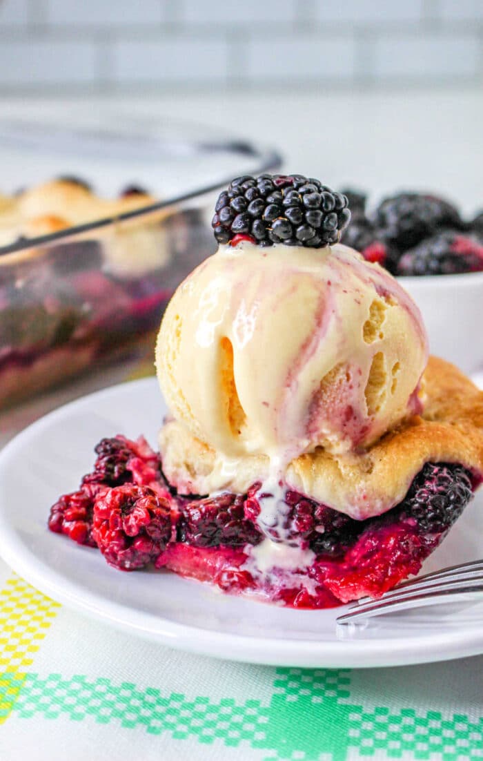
How broad is the scoop of vanilla ice cream in millimeters?
56 millimeters.
Please tell me the depth of the blackberry at (280,210) as seen from the camera. Use millimeters.
302 millimeters.
Sanity check: how long is the blackberry at (280,210) really in millimeters?
28 millimeters.
The scoop of vanilla ice cream — depth in millimeters?
298 millimeters.
